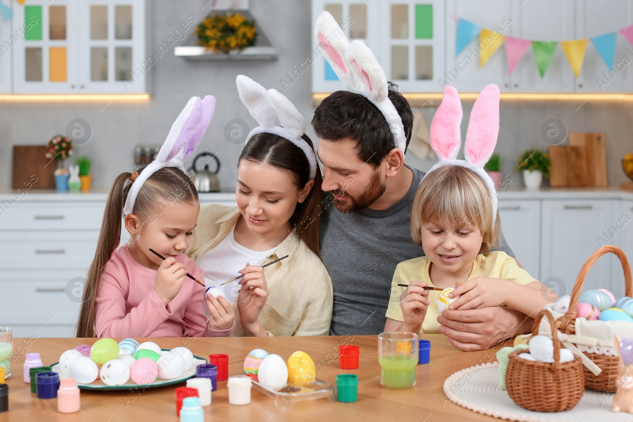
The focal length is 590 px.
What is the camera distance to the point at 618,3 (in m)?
3.68

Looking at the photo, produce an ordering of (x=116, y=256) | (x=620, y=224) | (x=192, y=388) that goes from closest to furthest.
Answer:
(x=192, y=388), (x=116, y=256), (x=620, y=224)

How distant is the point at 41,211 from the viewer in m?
3.44

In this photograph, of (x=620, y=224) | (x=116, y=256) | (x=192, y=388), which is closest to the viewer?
(x=192, y=388)

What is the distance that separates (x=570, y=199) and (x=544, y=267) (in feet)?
1.43

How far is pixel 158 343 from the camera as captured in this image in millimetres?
1297

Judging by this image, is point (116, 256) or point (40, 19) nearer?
point (116, 256)

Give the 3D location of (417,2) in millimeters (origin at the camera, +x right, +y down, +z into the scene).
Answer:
(609, -1262, 3592)

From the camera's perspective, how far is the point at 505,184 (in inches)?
155

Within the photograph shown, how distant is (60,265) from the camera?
343 centimetres

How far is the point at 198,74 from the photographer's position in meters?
3.96

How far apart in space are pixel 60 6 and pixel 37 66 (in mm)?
396

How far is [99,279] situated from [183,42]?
270 centimetres

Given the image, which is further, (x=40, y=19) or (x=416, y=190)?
(x=40, y=19)

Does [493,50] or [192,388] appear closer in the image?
[192,388]

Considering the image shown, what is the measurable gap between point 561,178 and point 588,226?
0.46 m

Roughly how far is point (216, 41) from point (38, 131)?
1.39 m

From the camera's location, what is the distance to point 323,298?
5.81 feet

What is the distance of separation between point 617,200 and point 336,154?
98.0 inches

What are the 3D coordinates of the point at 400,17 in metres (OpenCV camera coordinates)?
(0.51, -1.18, 3.62)

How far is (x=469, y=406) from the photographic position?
3.08 feet

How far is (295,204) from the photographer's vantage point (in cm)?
183

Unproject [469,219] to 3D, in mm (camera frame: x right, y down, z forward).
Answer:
(384, 22, 1492)
